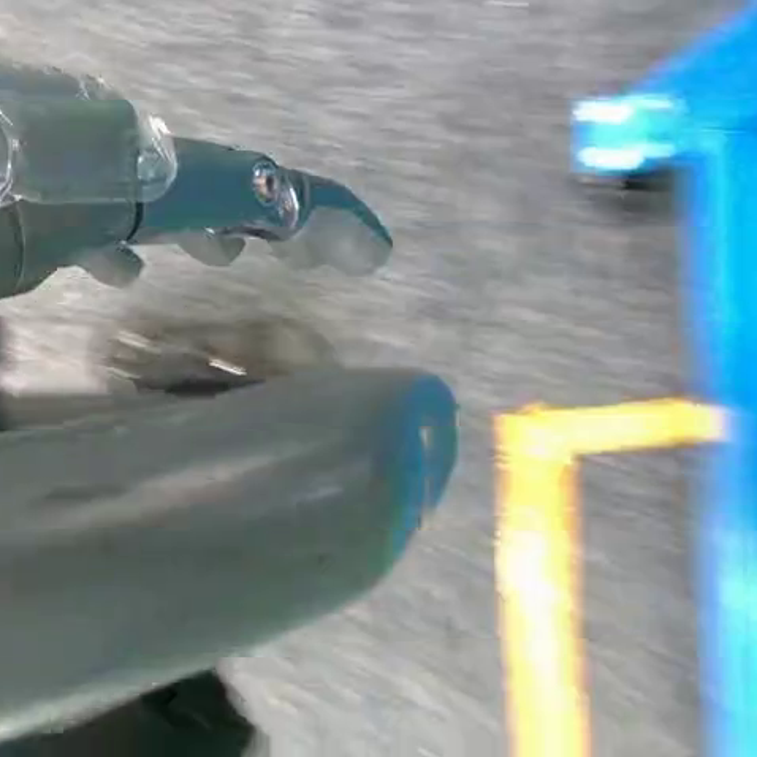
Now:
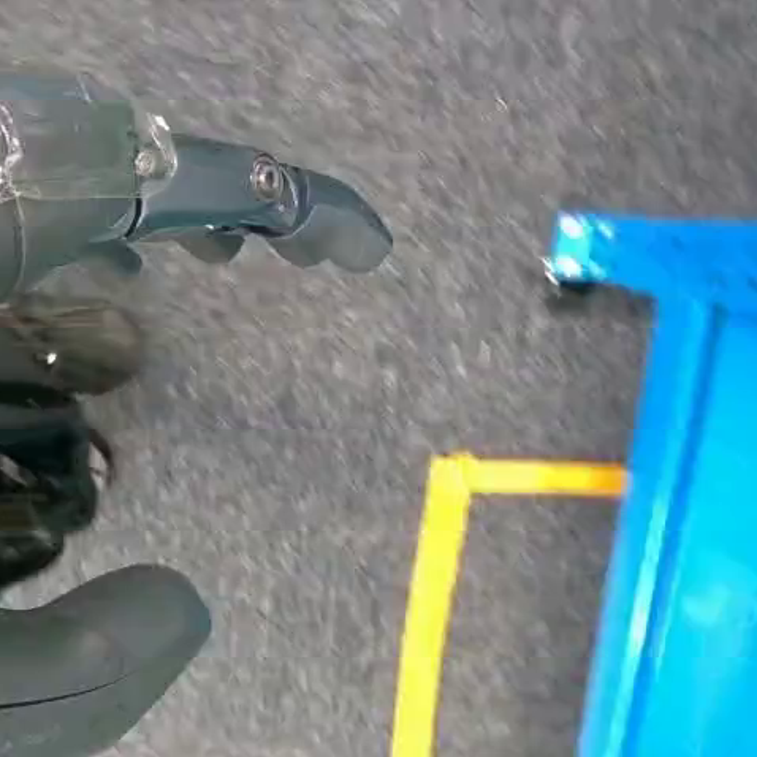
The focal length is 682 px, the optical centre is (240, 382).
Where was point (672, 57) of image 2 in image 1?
out of view
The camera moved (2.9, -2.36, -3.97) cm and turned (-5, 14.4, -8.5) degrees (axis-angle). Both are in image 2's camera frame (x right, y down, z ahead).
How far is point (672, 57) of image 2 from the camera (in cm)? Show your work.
Same point in image 1: out of view, so can't triangulate
Depth by eye ≈ 53.7 cm
